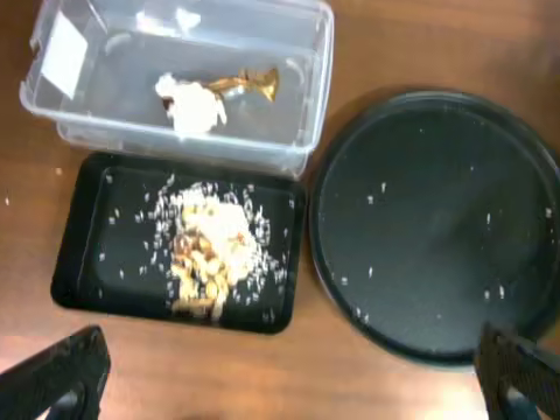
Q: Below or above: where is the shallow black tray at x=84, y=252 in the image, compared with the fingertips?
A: Above
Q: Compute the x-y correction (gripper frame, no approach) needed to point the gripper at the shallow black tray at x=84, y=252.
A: 0.256 m left / 0.175 m down
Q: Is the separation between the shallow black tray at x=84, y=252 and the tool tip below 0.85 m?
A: Yep
